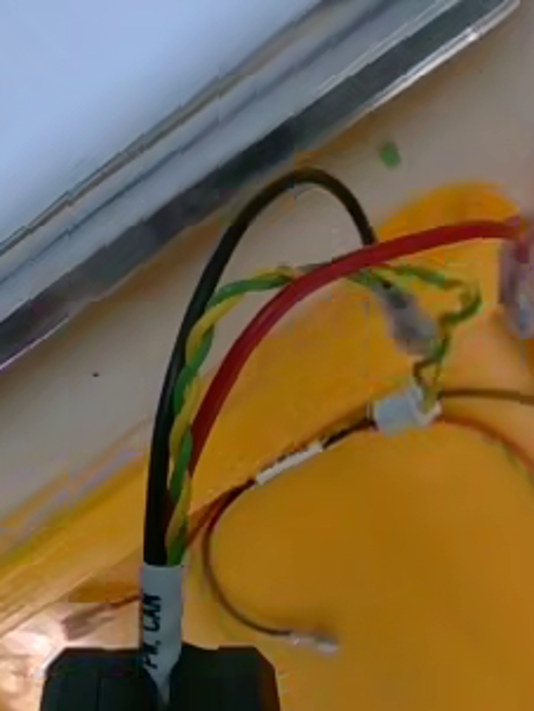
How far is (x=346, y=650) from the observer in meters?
0.337

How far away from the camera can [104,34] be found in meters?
0.240

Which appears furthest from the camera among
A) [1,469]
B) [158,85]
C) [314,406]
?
[1,469]

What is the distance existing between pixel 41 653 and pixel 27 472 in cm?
7.0

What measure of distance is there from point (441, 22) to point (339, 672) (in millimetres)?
223

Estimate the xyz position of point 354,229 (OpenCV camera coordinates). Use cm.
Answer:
(2.5, -3.7, 27.3)

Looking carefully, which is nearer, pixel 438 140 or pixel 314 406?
pixel 314 406

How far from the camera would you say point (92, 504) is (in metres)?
0.233

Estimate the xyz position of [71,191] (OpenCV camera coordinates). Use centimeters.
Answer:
(-5.5, -4.6, 25.8)

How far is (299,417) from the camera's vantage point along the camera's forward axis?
0.729 feet

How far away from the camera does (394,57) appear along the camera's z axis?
8.79 inches

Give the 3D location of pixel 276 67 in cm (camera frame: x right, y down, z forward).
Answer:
(0.3, -7.7, 24.4)

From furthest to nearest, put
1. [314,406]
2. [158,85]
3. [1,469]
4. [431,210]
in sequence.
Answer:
[1,469]
[431,210]
[158,85]
[314,406]

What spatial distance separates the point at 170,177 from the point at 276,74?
40 millimetres

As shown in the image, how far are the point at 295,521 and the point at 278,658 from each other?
5.5cm

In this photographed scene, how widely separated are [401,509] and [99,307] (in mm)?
118

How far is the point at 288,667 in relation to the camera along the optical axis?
0.338m

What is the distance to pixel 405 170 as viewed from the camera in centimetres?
26.7

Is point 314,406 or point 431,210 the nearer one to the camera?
point 314,406

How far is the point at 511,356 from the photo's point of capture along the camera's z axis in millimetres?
294

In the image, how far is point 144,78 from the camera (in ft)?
0.807

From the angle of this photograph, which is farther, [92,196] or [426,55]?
[92,196]

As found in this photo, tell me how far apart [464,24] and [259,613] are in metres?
0.202
